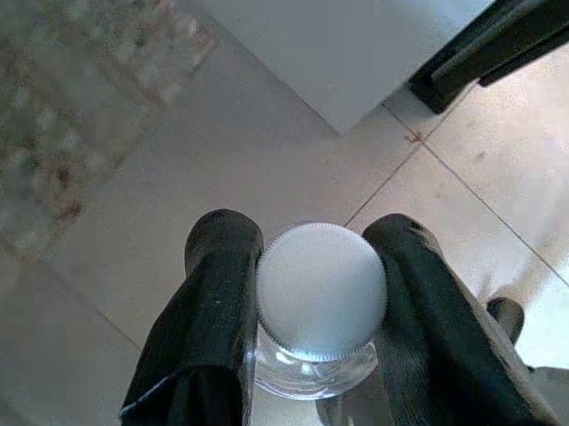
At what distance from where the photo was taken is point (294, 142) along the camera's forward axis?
25.71 inches

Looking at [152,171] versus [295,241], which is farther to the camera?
[152,171]

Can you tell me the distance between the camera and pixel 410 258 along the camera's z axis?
3.10 inches

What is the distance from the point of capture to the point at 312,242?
0.086m

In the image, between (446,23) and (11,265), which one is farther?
(11,265)

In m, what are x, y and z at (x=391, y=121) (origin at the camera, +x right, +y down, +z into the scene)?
(0.179, -0.153, 0.663)

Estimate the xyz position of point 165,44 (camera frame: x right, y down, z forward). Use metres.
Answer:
(-0.194, -0.274, 0.640)

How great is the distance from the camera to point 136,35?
0.638 metres

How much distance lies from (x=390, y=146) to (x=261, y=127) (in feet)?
0.714

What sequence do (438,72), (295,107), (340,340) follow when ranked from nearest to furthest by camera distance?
(340,340) → (438,72) → (295,107)

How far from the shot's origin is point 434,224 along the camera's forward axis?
0.671m

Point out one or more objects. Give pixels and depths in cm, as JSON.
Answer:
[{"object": "white screw cap", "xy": [322, 292], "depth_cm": 8.1}]

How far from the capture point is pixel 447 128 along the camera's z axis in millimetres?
671

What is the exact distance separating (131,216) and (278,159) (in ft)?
0.862

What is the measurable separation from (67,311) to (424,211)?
24.81 inches

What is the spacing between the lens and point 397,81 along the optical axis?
0.376 meters

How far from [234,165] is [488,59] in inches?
15.33

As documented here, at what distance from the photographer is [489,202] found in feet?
2.223
